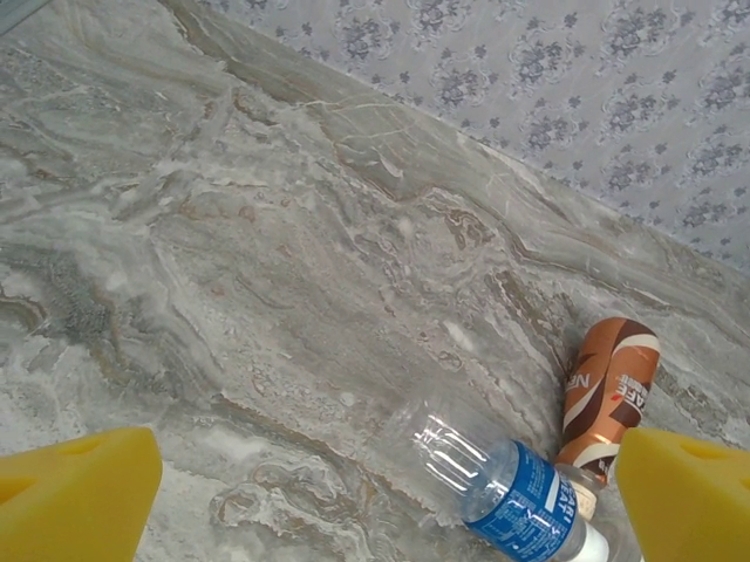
With respect to the blue-labelled bottle at 488,480, the brown-labelled bottle at 607,385 is positioned to the right in the frame.
The correct sideways move for the gripper to line up with the blue label is to the right.
Sliding the blue label over to the brown-labelled bottle at 607,385 would move it in the image in this vertical direction: up.
